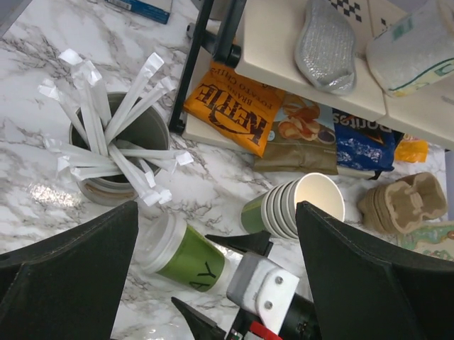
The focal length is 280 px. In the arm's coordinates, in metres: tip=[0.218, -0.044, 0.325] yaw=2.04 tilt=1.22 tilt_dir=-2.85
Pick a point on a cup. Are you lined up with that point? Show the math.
Cup: at (171, 251)
Spot straight below the gripper: (134, 241)
Error right in the picture: about 0.037 m
Error up in the picture: about -0.015 m
Picture right, in the arm's axes = (cos(yaw), sin(yaw)) = (cos(2.04), sin(2.04)) = (-0.452, 0.892)
Picture up, in the arm's axes = (-sin(yaw), cos(yaw)) = (-0.892, -0.452)
Move = error right * picture right + error up * picture up = 0.037 * (-0.452, 0.892) + (-0.015) * (-0.892, -0.452) = (-0.003, 0.040) m
Target = tip + move = (0.218, -0.044) + (-0.003, 0.040) = (0.215, -0.004) m
Distance to move = sqrt((-0.003)^2 + 0.040^2) = 0.040 m
Lined up (within 0.02 m)? 0.040 >= 0.02, so no
